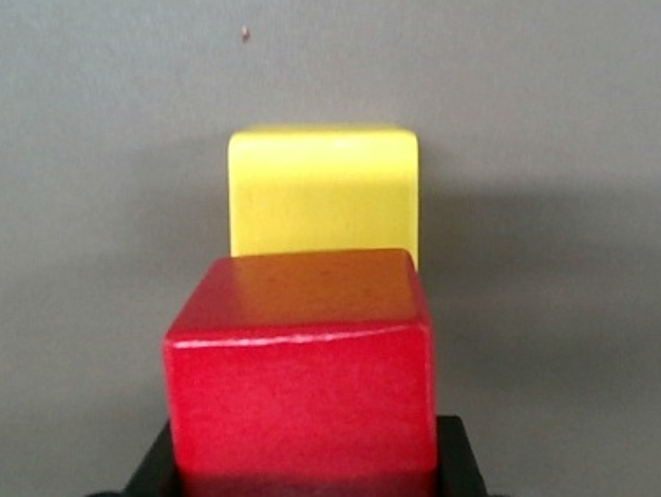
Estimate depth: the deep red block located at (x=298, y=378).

13 cm

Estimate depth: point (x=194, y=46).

21 cm

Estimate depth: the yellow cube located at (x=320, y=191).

18 cm

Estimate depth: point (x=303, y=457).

13 cm

